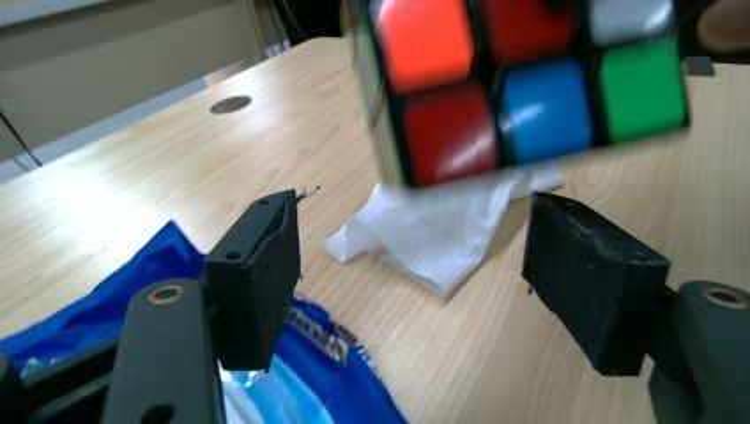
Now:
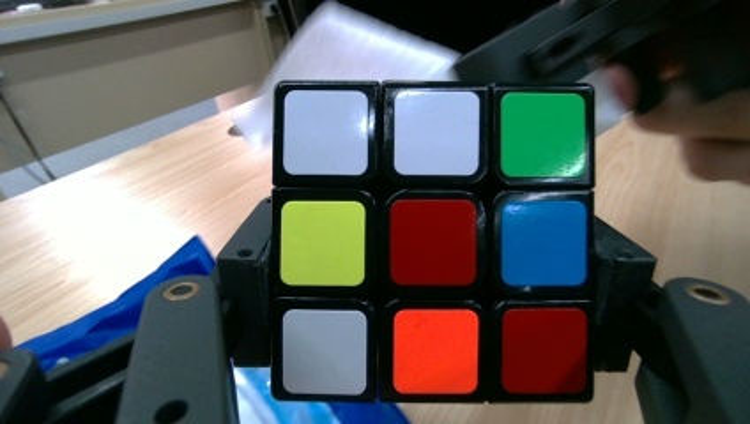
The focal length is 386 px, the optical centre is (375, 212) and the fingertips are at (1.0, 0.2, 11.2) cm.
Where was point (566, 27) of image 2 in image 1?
out of view
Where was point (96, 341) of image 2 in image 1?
[71, 339]
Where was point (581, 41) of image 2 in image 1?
out of view
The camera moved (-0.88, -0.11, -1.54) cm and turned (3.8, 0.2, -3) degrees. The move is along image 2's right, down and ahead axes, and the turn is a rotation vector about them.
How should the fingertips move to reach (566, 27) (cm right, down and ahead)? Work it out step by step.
Same point in image 1: out of view, so can't triangulate
Depth by eye ~ 11.3 cm
Right of the camera = (x - centre x) * depth / focal length = (566 - 375) * 11.3 / 386 = 5.6 cm
Down from the camera = (y - centre y) * depth / focal length = (27 - 212) * 11.3 / 386 = -5.4 cm
Offset = (right, down, depth) - fingertips = (5.6, -5.4, 11.3) - (1.0, 0.2, 11.2) = (4.6, -5.6, 0.1) cm
Between the fingers? no
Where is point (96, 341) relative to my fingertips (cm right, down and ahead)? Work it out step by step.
Same point in image 1: (71, 339)
Lens distortion: small
Without the rotation = (71, 339) rotated by (-3.8, -0.2, 3) degrees = (55, 352)
Shift in x = 55 - 96 = -41 px
Pixels from centre = 55 - 375 = -320 px
Depth = (focal length * move right - pixels from centre * move ahead) / shift = (386 * (-0.88) - (-320) * (-1.54)) / (-41) = (-339.68 - 492.8) / (-41) = -832.48 / (-41) = 20.3 cm
Right of the camera ~ -14.9 cm
Down from the camera ~ 6.9 cm
Offset = (right, down, depth) - fingertips = (-14.9, 6.9, 20.3) - (1.0, 0.2, 11.2) = (-15.9, 6.7, 9.1) cm
Between the fingers? no
